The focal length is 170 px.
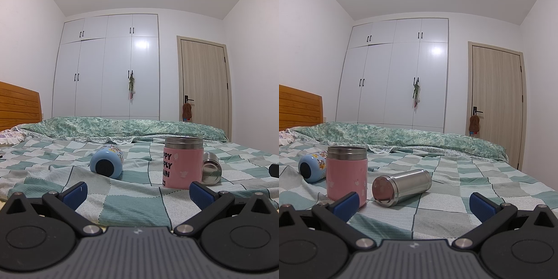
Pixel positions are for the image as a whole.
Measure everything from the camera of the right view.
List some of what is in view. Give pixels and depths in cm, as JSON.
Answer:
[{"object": "door", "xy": [496, 92], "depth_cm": 216.6}, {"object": "green floral quilt", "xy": [415, 137], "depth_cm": 117.2}, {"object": "pink cup", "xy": [347, 175], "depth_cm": 26.9}, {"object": "steel cup", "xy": [401, 187], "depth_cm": 31.3}]

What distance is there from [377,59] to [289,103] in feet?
4.889

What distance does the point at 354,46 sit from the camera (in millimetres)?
2455

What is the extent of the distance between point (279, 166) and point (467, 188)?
1.840ft

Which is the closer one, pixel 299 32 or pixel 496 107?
pixel 299 32

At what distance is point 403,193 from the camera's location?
12.23 inches

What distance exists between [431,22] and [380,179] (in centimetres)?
282.2

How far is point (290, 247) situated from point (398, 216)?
0.244 meters

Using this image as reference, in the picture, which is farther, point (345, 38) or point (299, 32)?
point (345, 38)

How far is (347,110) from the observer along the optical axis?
8.112 feet

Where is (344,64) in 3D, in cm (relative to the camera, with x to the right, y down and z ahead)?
(-124.3, -129.3, 248.1)

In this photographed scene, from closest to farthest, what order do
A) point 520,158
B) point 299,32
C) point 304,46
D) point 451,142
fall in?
point 451,142
point 299,32
point 304,46
point 520,158

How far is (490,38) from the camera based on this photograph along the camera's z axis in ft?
7.076

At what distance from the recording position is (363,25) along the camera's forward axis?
2.430m

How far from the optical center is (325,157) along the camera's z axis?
1.406ft

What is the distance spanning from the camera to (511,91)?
2130 mm

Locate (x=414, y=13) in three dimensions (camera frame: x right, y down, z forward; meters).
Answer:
(-0.065, -2.181, 2.310)

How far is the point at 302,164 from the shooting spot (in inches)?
14.73
